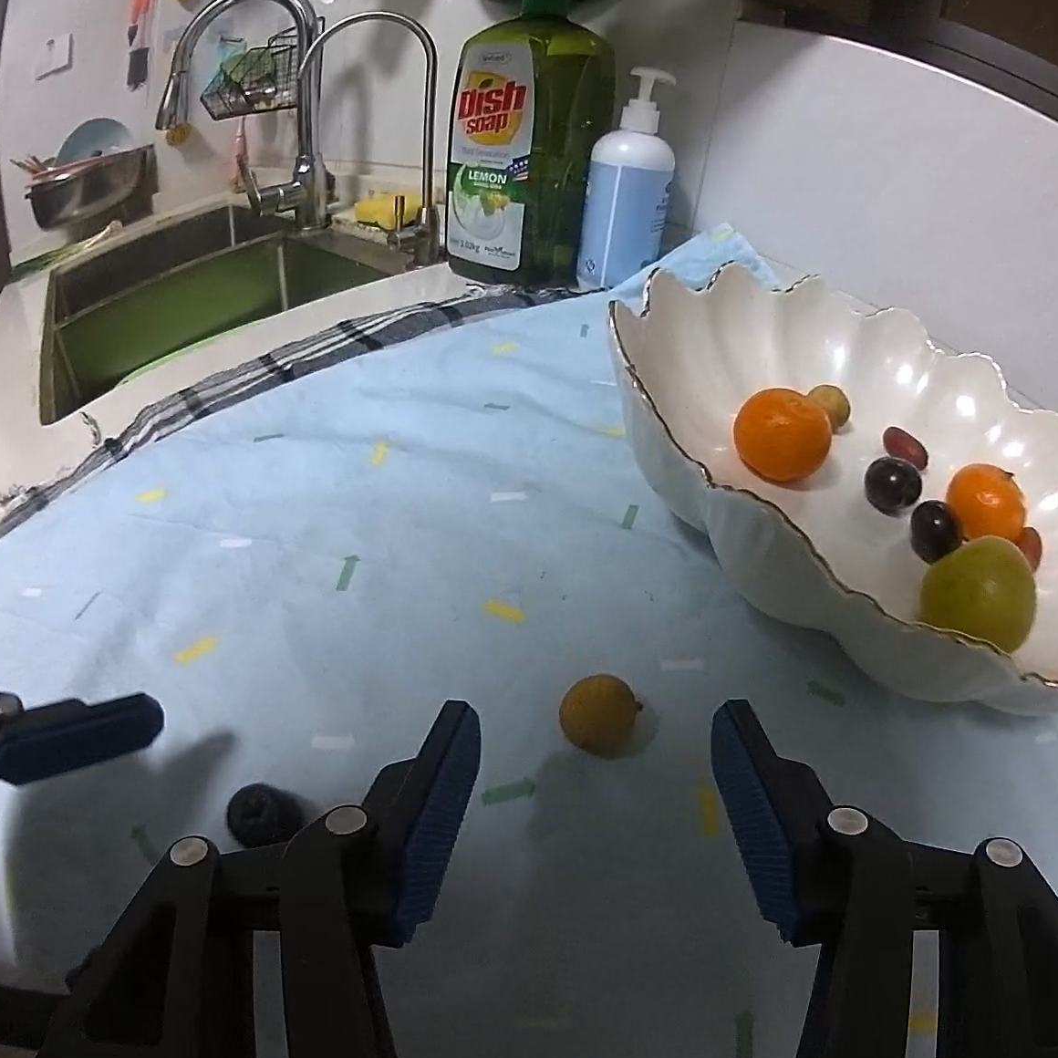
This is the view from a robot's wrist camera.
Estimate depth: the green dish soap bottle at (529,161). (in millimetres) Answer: It's 317 millimetres away.
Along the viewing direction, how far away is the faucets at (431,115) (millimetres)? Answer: Close to 356 millimetres.
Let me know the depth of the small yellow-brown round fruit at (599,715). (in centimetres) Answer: Approximately 14.9 centimetres.
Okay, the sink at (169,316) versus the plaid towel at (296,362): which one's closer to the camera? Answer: That's the plaid towel.
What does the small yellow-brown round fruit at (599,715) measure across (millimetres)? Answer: Just about 21 millimetres.
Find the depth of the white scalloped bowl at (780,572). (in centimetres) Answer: It's 14.6 centimetres away.
